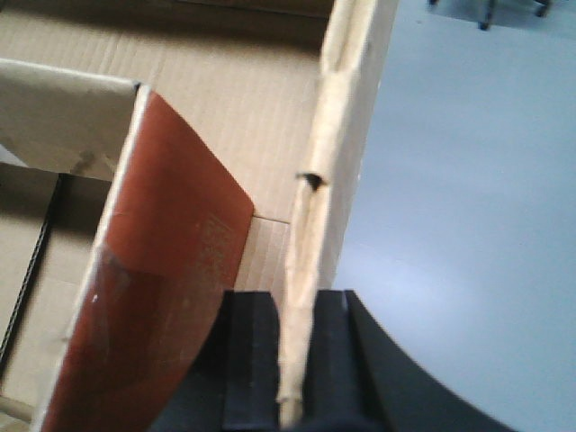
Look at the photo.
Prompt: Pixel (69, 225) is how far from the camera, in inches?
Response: 11.3in

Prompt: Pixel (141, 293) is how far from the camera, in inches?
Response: 6.7in

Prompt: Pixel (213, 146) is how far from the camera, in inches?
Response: 11.6in

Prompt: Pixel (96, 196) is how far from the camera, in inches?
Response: 11.4in

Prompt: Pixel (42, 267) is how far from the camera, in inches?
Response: 11.1in

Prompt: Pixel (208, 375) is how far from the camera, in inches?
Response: 3.3in

